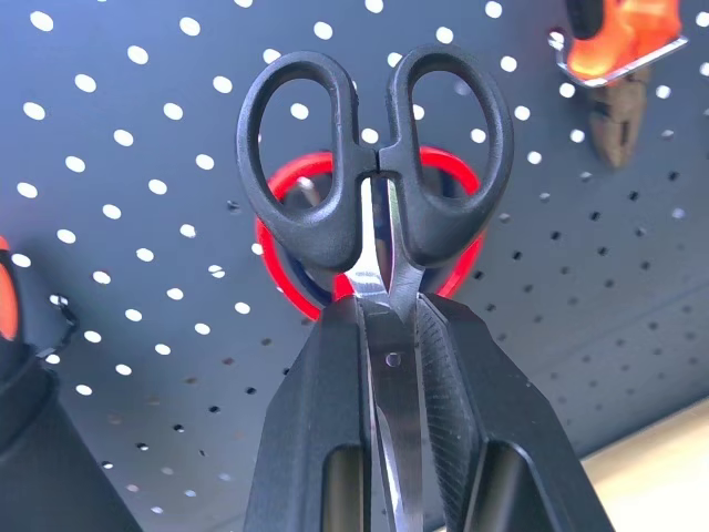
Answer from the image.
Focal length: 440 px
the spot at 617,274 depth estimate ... 234 millimeters
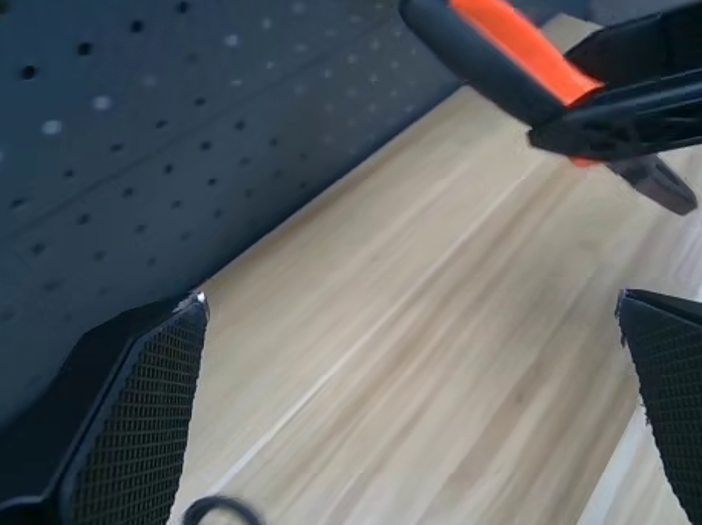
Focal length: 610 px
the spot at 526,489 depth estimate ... 279 millimeters
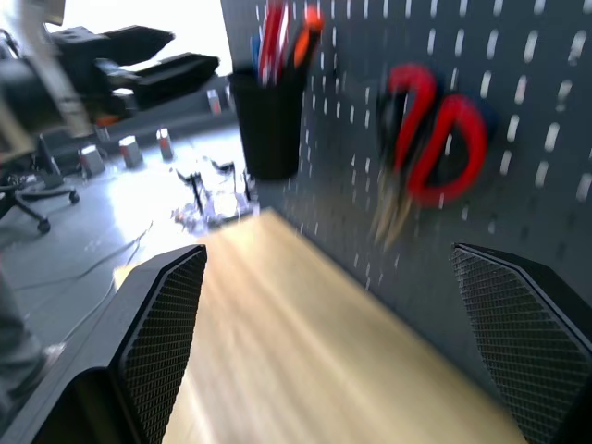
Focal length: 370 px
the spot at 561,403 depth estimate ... 64 millimeters
